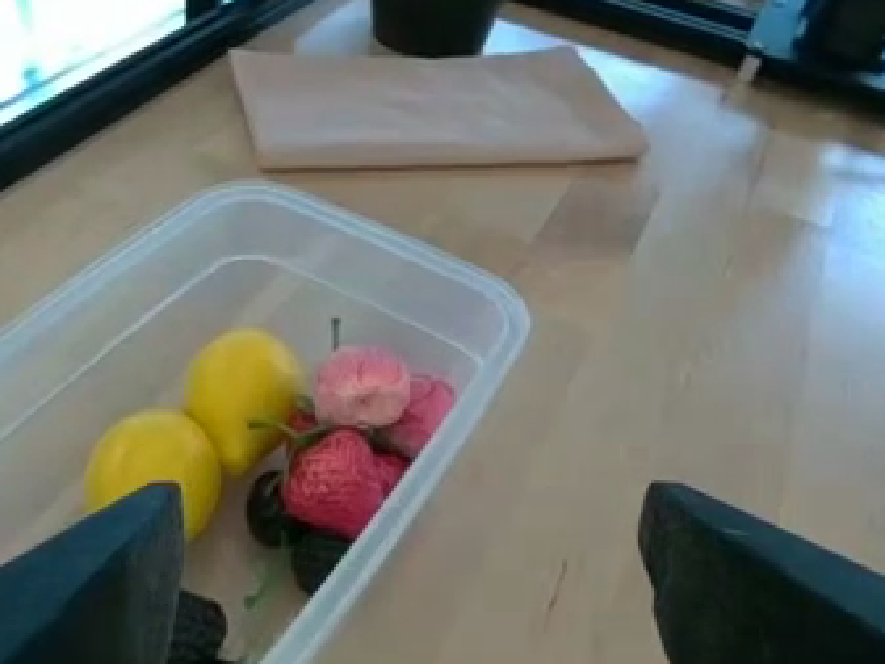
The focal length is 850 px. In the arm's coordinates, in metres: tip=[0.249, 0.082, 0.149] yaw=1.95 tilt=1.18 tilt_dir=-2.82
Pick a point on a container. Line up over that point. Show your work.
Container: at (27, 423)
Spot straight below the gripper: below the picture
Gap right in the picture ≈ -0.083 m
Gap up in the picture ≈ 0.102 m
Picture right, in the arm's axes = (cos(yaw), sin(yaw)) = (cos(1.95), sin(1.95)) = (-0.370, 0.929)
Picture up, in the arm's axes = (-sin(yaw), cos(yaw)) = (-0.929, -0.370)
Move = gap right × picture right + gap up × picture up = -0.083 × (-0.370, 0.929) + 0.102 × (-0.929, -0.370) = (-0.064, -0.115) m
Goal = tip + move = (0.249, 0.082) + (-0.064, -0.115) = (0.185, -0.033) m
Length of the move = √((-0.064)² + (-0.115)²) = 0.132 m
Lined up already (within 0.02 m)? 0.132 ≥ 0.02, so no
